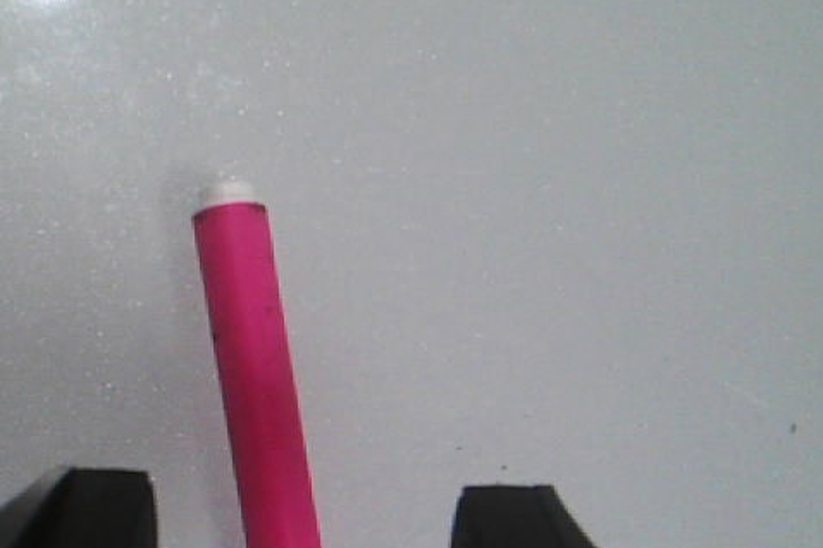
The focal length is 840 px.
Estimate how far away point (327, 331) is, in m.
0.19
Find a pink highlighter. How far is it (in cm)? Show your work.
Pixel: (231, 221)
Edges: (240, 495), (311, 483)
Size in pixels = sqrt((311 - 240)^2 + (495 - 483)^2) = 72 px
Real size: about 1.5 cm
Distance from the camera = focal length * real size / size in pixels = 840 * 1.5 / 72 = 17.5 cm
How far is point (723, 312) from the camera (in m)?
0.20
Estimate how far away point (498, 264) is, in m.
0.20
